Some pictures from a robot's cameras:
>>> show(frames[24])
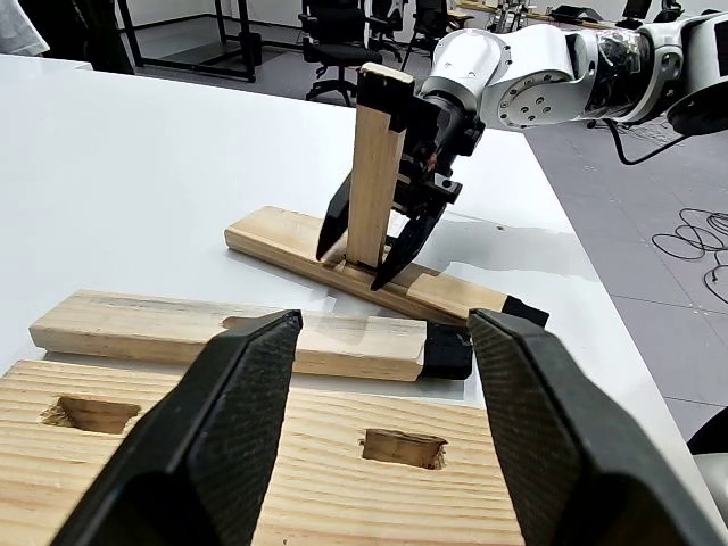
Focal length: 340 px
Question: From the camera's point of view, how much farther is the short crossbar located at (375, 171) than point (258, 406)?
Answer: 13.0 centimeters

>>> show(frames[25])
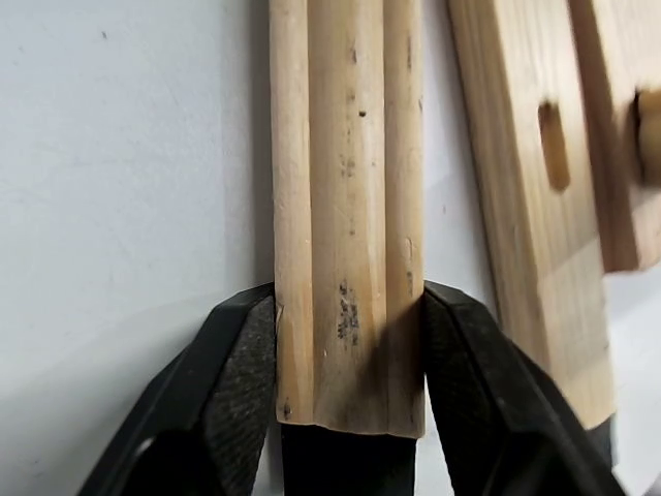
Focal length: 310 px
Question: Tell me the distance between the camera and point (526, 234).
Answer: 10.9 centimeters

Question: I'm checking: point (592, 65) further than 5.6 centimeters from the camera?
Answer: yes

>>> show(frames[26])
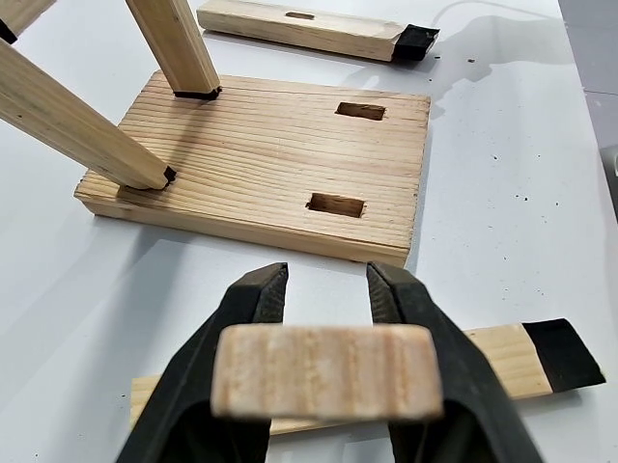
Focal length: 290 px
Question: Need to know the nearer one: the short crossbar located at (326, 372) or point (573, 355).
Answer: the short crossbar located at (326, 372)

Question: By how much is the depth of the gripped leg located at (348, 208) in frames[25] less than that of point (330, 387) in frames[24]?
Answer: 11.4 centimeters

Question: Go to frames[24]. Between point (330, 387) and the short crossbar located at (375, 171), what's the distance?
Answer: 12.8 centimeters

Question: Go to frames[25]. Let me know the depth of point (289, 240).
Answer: 8.4 centimeters

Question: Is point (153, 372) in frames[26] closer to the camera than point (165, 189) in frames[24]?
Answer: yes

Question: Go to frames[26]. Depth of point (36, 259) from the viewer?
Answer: 21.3 centimeters

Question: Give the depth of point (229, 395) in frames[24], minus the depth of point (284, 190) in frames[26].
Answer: -13.7 centimeters

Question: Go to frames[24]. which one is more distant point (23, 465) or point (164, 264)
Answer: point (164, 264)

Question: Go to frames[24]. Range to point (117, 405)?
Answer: 15.3 centimeters

